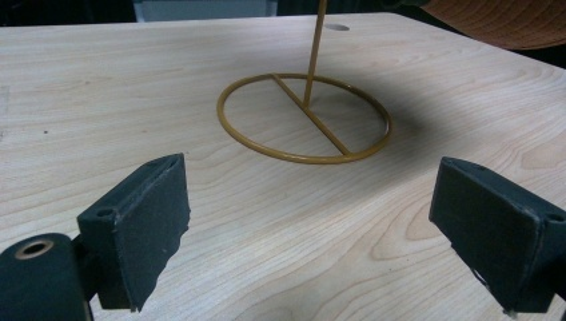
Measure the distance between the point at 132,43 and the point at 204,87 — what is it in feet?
0.536

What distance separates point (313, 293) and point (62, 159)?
7.22 inches

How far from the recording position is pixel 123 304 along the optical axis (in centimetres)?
6.5

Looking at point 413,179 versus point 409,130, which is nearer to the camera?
point 413,179

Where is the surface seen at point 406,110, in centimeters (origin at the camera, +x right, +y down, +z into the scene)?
(12.7, -5.2, 29.8)

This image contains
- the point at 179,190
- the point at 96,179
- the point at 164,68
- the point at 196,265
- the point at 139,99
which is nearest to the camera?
the point at 179,190

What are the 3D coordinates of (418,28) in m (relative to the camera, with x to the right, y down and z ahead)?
(0.280, -0.272, 0.595)

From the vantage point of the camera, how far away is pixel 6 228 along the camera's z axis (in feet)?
0.492

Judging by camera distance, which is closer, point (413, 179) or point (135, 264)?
point (135, 264)

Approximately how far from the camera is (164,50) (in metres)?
0.369

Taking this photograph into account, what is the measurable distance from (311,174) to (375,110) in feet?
0.420

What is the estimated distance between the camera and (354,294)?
139 mm

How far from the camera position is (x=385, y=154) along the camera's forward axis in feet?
0.765

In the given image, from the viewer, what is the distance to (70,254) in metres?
0.056

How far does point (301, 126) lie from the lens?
10.00 inches

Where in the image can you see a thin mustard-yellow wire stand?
(305, 113)

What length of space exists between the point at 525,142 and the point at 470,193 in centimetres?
26.0

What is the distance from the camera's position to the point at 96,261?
6.1cm
